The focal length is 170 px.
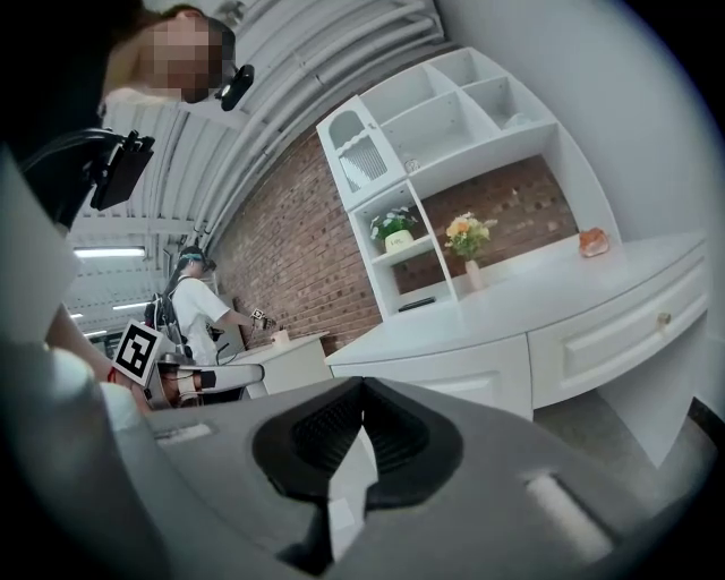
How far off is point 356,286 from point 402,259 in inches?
14.96

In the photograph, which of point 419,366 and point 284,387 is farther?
point 284,387

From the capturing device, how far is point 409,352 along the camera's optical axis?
0.285m

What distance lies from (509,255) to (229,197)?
2.629 m

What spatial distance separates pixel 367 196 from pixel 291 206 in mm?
980

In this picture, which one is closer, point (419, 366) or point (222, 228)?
point (419, 366)

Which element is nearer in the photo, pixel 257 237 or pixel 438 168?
pixel 438 168

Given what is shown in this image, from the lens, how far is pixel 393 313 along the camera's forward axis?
2.373 ft

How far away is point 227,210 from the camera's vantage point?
66.70 inches

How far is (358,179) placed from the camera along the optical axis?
0.664m

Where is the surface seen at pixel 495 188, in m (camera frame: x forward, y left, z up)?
(0.657, -0.661, 0.519)

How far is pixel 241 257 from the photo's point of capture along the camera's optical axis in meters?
1.799

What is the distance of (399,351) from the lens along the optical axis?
0.300m

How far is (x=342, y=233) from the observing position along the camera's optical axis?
1.106 m

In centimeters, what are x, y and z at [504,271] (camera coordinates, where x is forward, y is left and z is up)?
(62.3, -61.5, 8.9)

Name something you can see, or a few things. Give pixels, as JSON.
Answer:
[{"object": "ceiling", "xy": [295, 102]}]

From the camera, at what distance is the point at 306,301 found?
1.319 metres

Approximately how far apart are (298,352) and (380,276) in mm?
663
